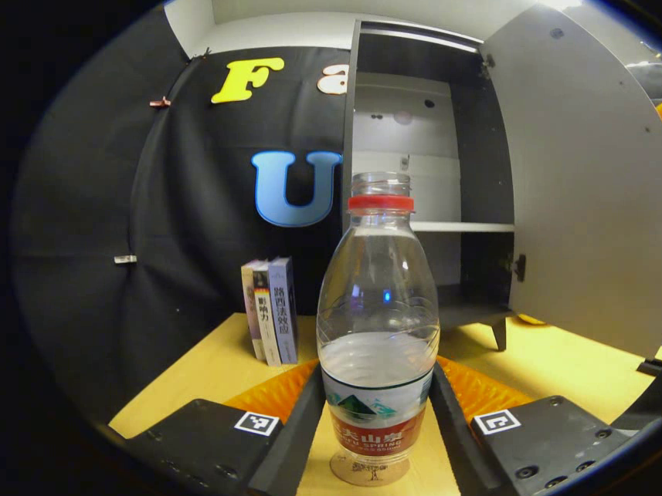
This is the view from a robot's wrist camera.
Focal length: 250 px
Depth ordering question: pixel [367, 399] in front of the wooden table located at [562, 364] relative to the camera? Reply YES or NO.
YES

